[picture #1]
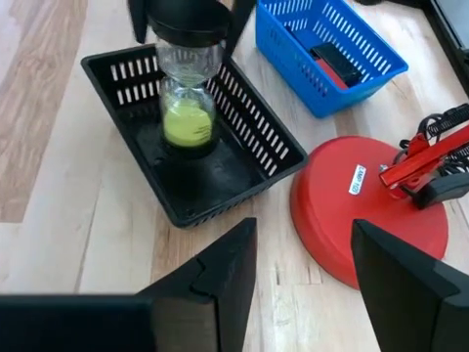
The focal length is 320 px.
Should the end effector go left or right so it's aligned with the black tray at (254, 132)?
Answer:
left
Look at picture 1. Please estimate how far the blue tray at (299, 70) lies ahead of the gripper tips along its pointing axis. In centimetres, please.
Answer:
25.2 centimeters
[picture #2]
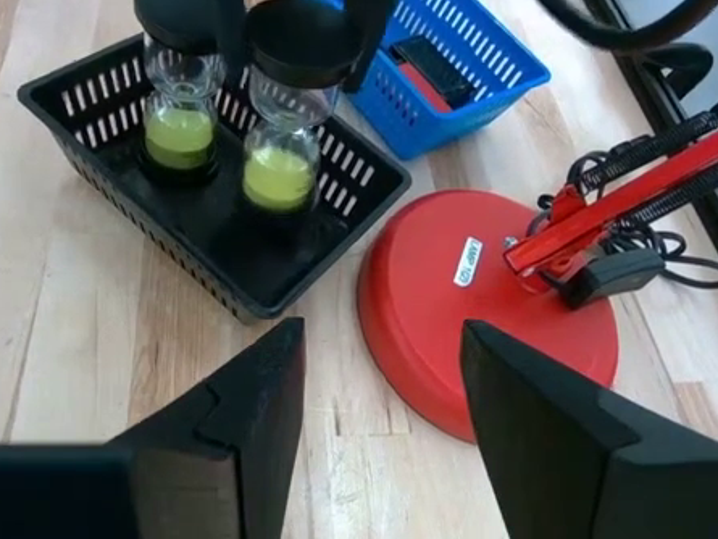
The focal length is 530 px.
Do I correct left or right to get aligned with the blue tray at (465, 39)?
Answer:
right
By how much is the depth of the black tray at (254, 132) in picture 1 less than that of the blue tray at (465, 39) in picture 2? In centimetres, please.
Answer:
10.2 centimeters
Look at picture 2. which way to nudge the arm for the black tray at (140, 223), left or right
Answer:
left
